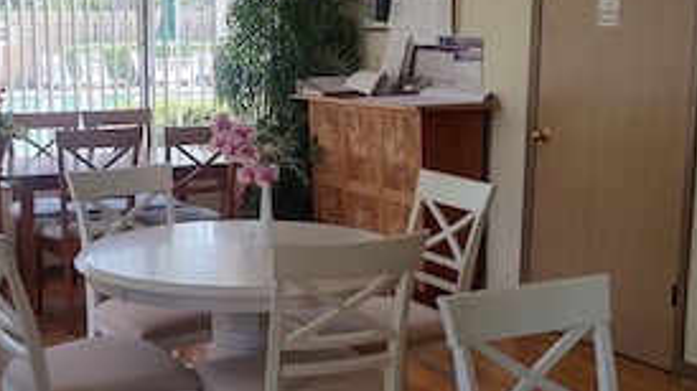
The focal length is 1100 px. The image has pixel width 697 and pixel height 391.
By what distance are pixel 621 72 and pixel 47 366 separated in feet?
9.11

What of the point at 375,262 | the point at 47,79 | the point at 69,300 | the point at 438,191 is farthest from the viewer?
the point at 47,79

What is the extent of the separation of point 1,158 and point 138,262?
180 centimetres

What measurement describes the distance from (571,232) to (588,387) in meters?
0.86

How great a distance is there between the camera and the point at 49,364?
304 centimetres

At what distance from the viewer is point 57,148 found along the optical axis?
5.31 m

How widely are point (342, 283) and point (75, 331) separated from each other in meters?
2.34

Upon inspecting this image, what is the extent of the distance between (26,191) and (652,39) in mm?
2795

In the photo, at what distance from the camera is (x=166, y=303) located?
9.80 ft

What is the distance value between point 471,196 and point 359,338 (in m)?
1.00

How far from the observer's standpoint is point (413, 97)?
5.54 meters

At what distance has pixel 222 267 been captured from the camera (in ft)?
10.5

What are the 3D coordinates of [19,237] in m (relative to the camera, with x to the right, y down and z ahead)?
(-1.57, 0.20, 5.14)

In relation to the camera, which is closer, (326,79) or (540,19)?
(540,19)

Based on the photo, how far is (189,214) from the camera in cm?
544

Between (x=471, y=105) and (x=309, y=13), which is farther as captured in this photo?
(x=309, y=13)

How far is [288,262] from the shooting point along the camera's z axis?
2697 millimetres

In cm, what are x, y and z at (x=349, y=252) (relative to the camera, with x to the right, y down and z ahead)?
(0, 14, 273)

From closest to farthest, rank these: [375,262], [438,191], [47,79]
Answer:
[375,262]
[438,191]
[47,79]

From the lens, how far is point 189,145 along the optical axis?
5531 mm

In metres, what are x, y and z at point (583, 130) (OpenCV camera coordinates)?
(1.00, -0.28, 4.90)

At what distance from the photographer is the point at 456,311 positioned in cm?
214

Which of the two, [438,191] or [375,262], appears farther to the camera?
[438,191]
